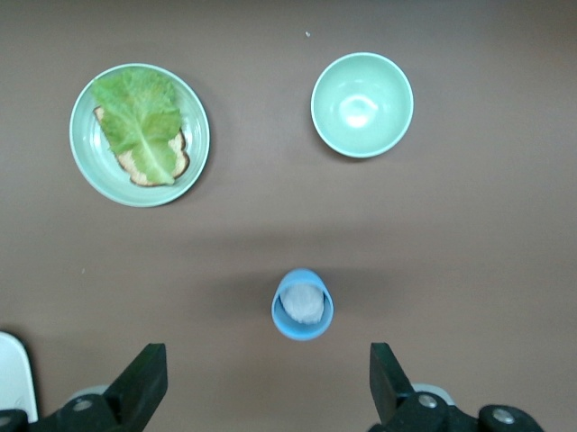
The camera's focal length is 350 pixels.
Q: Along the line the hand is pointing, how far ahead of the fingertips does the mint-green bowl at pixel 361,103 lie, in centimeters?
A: The mint-green bowl at pixel 361,103: 35.4 cm.
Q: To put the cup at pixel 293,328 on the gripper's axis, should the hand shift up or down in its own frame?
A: In the tool frame, pointing straight at the cup at pixel 293,328 requires the gripper to move down.
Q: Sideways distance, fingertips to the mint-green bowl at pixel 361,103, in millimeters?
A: For the mint-green bowl at pixel 361,103: 111 mm right.
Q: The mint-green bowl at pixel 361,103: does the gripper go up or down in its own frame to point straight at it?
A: In the gripper's frame, the vertical direction toward the mint-green bowl at pixel 361,103 is up.
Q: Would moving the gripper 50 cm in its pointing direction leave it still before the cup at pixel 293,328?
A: Nope
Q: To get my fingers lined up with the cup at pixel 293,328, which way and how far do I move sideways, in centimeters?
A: Maybe 1.3 cm right.
